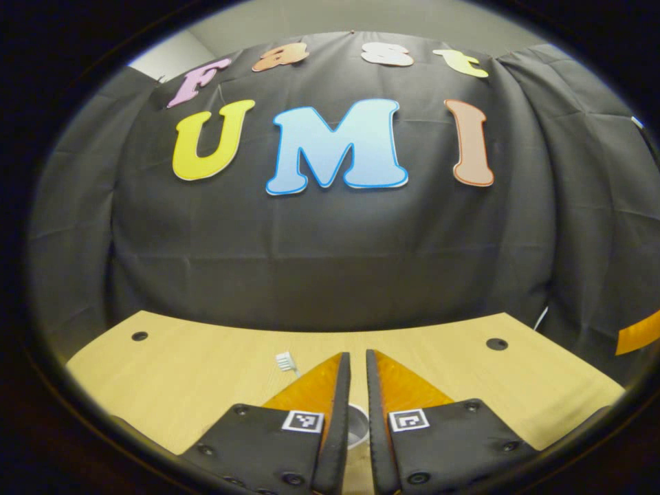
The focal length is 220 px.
**Question:** Estimate the camera's range to the spot at column 461, row 130. Give it in cm. Leave out the unit.
**Answer:** 52.3

**Question:** How far is the spot at column 315, row 281 from where the picture was taken in cm? Leave out the unit.
**Answer:** 61.0

**Question:** I need to know: is the spot at column 495, row 113 over 30 cm from the camera?
**Answer:** yes

